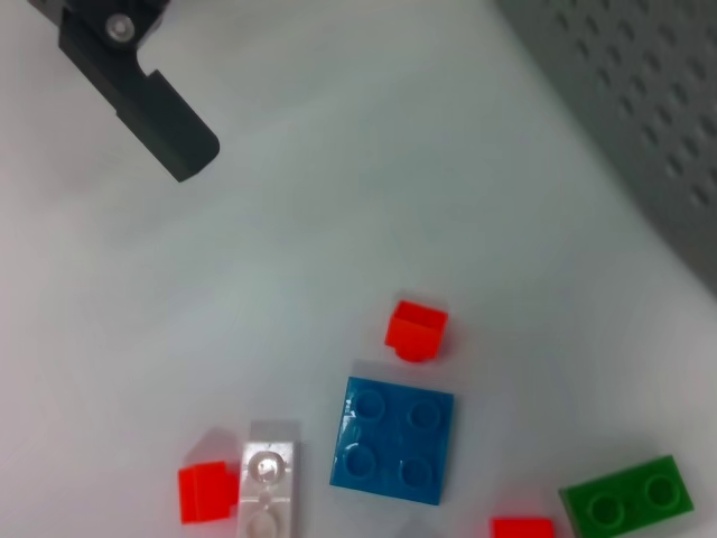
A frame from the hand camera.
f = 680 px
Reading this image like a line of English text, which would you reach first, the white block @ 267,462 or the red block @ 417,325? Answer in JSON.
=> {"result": "the white block"}
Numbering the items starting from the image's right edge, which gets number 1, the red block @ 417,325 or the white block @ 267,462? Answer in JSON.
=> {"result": "the red block"}
